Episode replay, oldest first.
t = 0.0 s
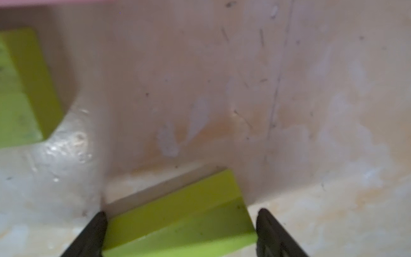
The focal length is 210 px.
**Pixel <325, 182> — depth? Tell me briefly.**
Its depth is about 11.7 cm.

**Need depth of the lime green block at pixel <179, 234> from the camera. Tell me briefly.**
The lime green block at pixel <179, 234> sits about 9.1 cm away.

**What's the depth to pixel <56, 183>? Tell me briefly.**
Estimated at 8.3 cm.

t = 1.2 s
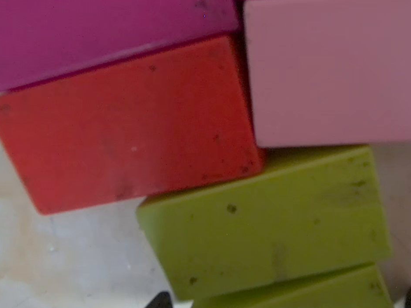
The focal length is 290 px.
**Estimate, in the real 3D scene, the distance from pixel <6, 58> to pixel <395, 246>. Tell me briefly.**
11.1 cm

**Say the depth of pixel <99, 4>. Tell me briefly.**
Estimated at 6.8 cm.

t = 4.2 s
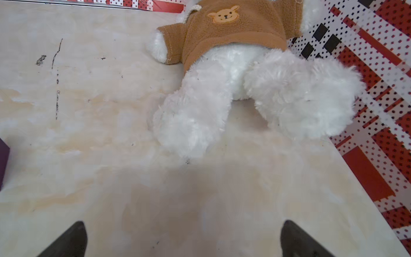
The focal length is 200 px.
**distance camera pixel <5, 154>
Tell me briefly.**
15.9 cm from the camera.

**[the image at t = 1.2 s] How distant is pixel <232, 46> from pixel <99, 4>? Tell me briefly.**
2.8 cm

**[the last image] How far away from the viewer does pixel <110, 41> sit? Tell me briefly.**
Roughly 30.0 cm from the viewpoint.

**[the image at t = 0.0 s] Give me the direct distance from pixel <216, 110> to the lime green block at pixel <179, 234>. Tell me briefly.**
My estimate is 5.0 cm.

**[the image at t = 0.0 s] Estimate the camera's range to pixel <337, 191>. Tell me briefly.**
I'd estimate 12.2 cm.

